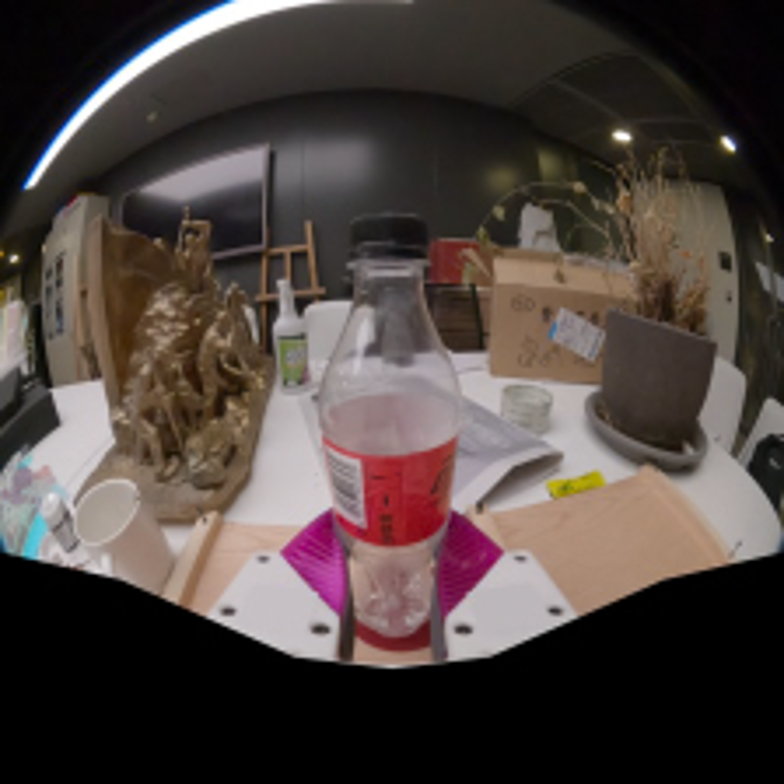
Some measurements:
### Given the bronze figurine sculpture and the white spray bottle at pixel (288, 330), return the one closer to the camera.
The bronze figurine sculpture

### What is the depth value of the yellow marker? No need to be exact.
30 cm

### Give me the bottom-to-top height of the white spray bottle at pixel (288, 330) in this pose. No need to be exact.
18 cm

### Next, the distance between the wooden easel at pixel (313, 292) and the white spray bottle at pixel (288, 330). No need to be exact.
160 cm

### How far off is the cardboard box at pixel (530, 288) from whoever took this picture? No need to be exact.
58 cm

